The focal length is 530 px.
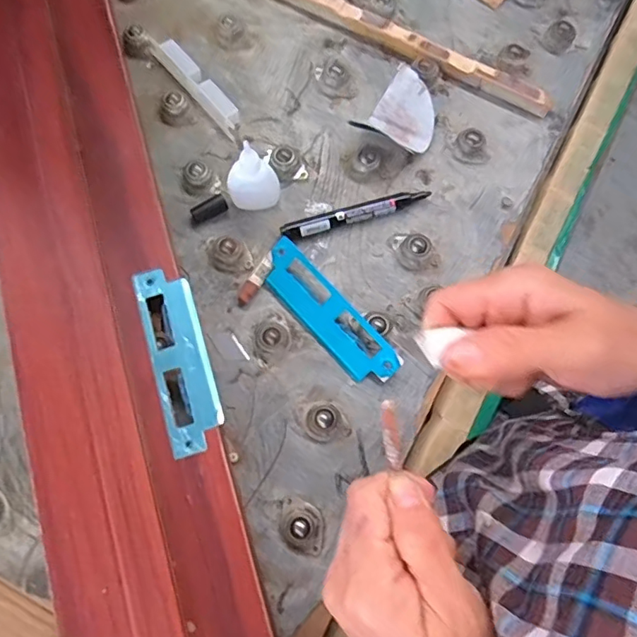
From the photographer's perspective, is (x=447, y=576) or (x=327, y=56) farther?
(x=327, y=56)

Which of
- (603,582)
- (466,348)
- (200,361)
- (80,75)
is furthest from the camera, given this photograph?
(80,75)

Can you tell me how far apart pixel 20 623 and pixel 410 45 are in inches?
22.95

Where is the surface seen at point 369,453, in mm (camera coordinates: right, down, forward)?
(40, 106, 416)

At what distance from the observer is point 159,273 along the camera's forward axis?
0.411m

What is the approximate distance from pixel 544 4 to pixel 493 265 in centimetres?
29.7

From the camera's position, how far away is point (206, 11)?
534 millimetres

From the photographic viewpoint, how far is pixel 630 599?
155 millimetres

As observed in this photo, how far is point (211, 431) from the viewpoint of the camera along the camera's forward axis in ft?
1.242

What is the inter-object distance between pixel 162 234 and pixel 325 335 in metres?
0.155

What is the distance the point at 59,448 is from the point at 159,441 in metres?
0.067

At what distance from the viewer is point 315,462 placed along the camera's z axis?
414 mm

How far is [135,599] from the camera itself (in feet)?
1.128

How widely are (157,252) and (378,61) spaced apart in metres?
0.292

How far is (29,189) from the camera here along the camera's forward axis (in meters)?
0.424

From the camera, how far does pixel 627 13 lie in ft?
1.827

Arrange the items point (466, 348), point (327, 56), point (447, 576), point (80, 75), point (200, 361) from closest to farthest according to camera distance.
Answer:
point (447, 576) → point (466, 348) → point (200, 361) → point (80, 75) → point (327, 56)

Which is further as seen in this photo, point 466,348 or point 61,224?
point 61,224

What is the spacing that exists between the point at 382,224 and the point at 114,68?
266mm

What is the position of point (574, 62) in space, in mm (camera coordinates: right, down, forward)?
(253, -253, 523)

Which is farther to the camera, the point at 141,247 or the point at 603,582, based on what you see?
the point at 141,247

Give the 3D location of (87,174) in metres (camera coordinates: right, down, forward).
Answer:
(-0.187, -0.117, 0.429)

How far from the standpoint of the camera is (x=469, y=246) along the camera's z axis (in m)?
0.468
